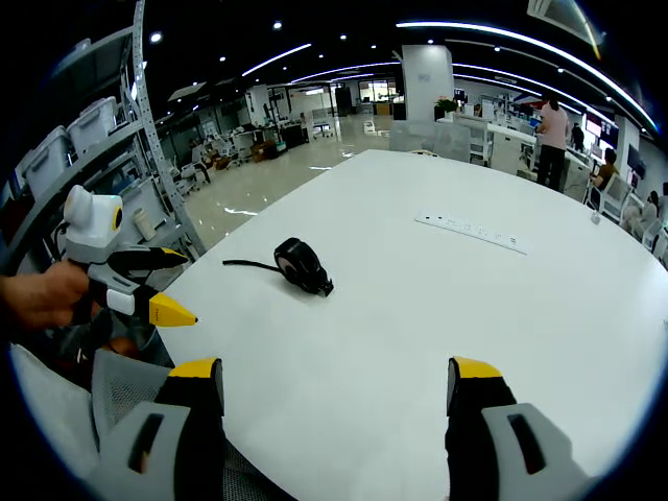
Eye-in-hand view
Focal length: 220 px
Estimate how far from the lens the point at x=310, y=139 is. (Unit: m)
4.979m
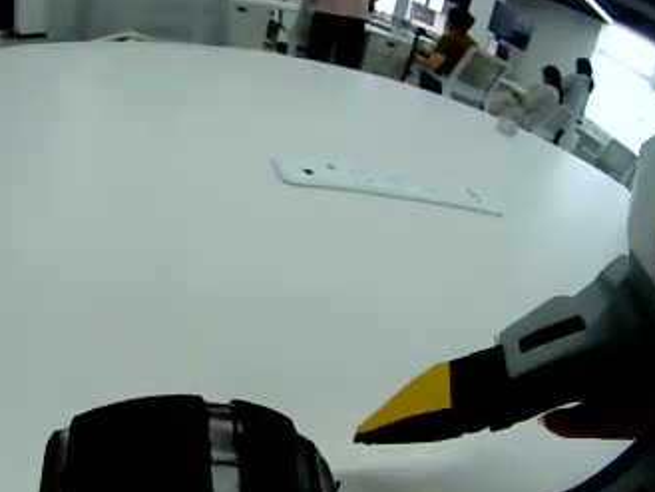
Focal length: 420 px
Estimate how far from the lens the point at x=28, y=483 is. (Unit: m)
0.116m
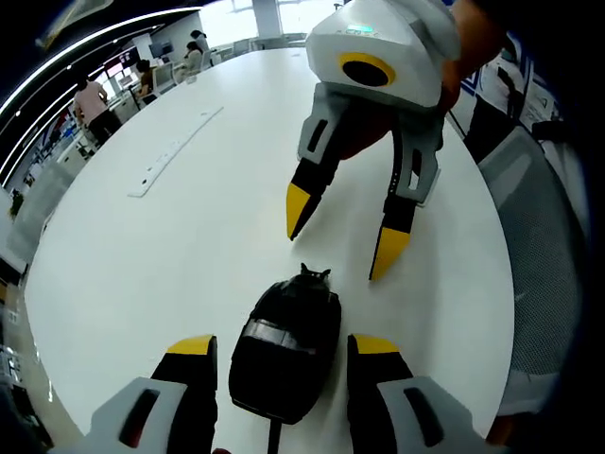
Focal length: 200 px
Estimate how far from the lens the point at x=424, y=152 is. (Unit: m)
0.099m
